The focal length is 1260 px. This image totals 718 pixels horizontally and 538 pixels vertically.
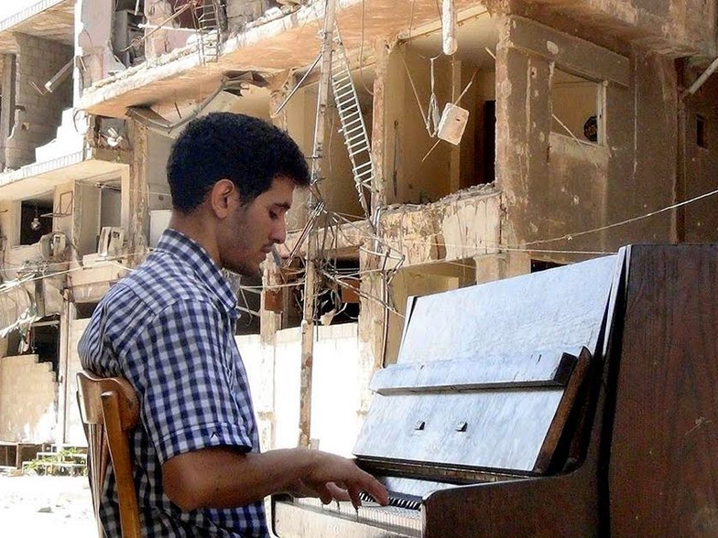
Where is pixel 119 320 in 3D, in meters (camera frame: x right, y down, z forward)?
(-0.53, 0.11, 2.78)

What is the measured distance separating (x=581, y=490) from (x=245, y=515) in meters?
0.89

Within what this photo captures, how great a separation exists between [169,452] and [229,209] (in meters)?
0.66

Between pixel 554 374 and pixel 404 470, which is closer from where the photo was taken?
pixel 554 374

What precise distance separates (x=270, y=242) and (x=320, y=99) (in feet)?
44.5

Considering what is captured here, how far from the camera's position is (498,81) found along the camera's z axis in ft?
56.9

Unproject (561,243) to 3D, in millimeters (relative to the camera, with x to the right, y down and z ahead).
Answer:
(2864, -356, 17915)

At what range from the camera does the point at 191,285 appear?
283 cm

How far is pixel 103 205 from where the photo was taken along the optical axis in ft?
87.2

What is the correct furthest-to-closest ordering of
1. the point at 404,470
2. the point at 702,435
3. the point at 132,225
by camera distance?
1. the point at 132,225
2. the point at 404,470
3. the point at 702,435

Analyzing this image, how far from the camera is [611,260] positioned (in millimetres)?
3812

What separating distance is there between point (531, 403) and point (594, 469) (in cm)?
38

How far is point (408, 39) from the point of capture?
1895cm

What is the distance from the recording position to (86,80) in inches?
979

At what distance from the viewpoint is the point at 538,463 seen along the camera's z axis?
336 centimetres

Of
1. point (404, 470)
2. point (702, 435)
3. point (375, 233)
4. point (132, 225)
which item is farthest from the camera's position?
point (132, 225)

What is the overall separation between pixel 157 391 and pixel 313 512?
4.39 feet

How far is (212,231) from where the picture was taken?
3.03 m

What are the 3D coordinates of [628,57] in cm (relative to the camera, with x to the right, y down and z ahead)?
(406, -320, 1914)

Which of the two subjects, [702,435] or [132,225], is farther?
[132,225]

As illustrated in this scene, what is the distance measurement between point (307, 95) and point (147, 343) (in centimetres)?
1929

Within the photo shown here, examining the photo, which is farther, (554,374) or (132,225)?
(132,225)

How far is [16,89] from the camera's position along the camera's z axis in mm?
28999
